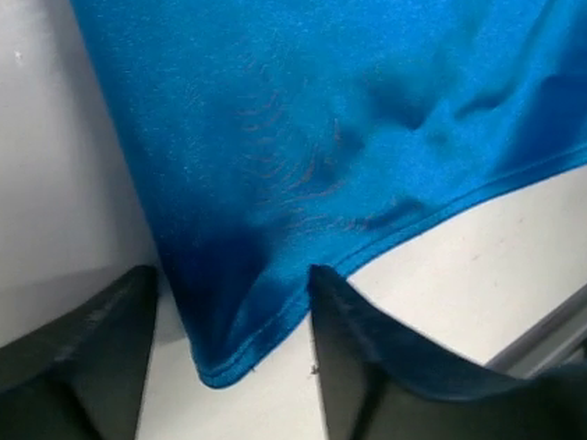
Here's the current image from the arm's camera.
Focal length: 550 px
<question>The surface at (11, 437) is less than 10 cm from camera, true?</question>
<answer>yep</answer>
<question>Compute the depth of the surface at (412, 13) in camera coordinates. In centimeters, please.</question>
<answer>16.5</answer>
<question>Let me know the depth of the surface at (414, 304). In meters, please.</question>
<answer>0.230</answer>
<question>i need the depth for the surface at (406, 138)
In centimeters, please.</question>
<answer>18.3</answer>
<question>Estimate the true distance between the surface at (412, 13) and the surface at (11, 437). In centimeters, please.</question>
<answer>15.1</answer>
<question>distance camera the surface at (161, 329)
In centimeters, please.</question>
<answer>16.0</answer>
